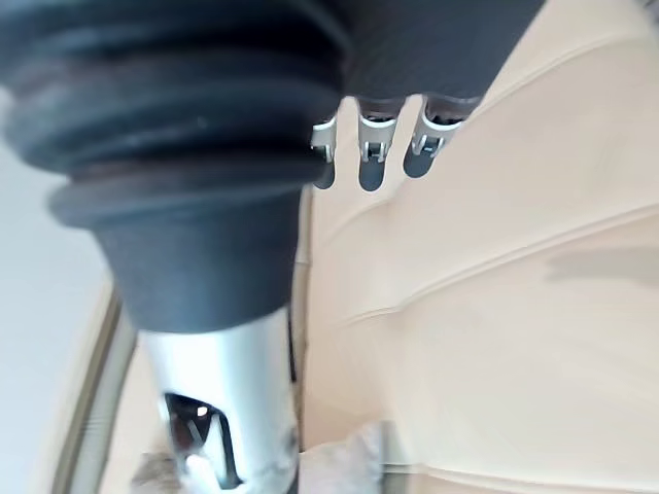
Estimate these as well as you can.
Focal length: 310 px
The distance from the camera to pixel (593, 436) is 8.1 in.
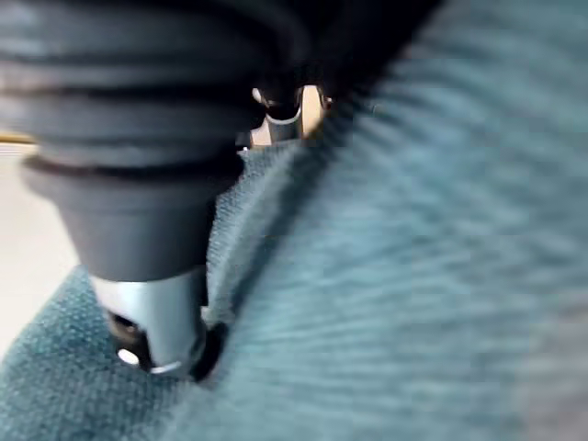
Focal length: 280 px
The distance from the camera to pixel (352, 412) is 4.1 in.
